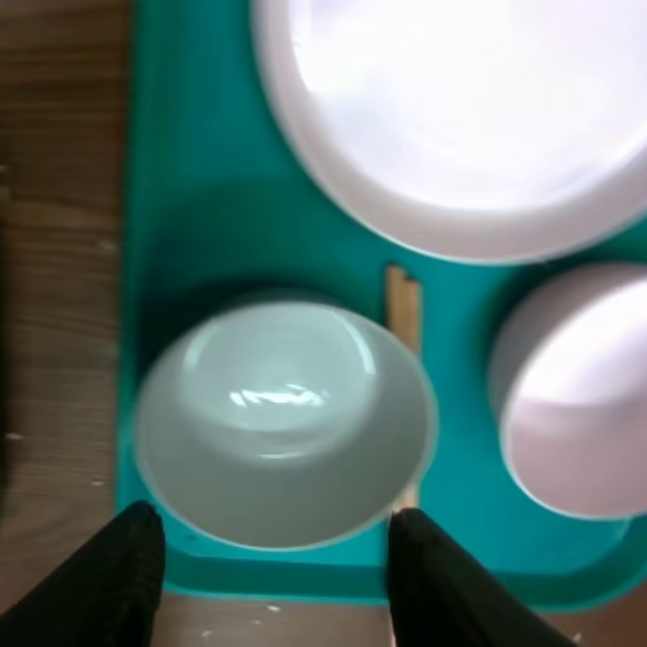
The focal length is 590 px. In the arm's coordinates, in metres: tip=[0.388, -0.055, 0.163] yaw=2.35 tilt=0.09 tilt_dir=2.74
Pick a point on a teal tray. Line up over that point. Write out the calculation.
Teal tray: at (234, 227)
Going straight down, the gripper lands at: (245, 244)
Gap right in the image ≈ -0.005 m
Gap up in the image ≈ 0.006 m
Image right, in the arm's axes = (cos(yaw), sin(yaw)) = (cos(2.35), sin(2.35)) = (-0.703, 0.711)
Image up, in the arm's axes = (-sin(yaw), cos(yaw)) = (-0.711, -0.703)
Move = gap right * image right + gap up * image up = -0.005 * (-0.703, 0.711) + 0.006 * (-0.711, -0.703) = (-0.001, -0.008) m
Target = tip + move = (0.388, -0.055) + (-0.001, -0.008) = (0.387, -0.063) m
Length of the move = sqrt((-0.001)^2 + (-0.008)^2) = 0.008 m
Lined up already (within 0.02 m)? 0.008 < 0.02, so yes
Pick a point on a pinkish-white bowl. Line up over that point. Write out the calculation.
Pinkish-white bowl: at (642, 367)
Going straight down, the gripper lands at: (245, 244)
Gap right in the image ≈ 0.188 m
Gap up in the image ≈ -0.060 m
Image right, in the arm's axes = (cos(yaw), sin(yaw)) = (cos(2.35), sin(2.35)) = (-0.703, 0.711)
Image up, in the arm's axes = (-sin(yaw), cos(yaw)) = (-0.711, -0.703)
Move = gap right * image right + gap up * image up = 0.188 * (-0.703, 0.711) + (-0.060) * (-0.711, -0.703) = (-0.090, 0.176) m
Target = tip + move = (0.388, -0.055) + (-0.090, 0.176) = (0.298, 0.121) m
Length of the move = sqrt((-0.090)^2 + 0.176^2) = 0.198 m
Lined up already (within 0.02 m)? 0.198 >= 0.02, so no
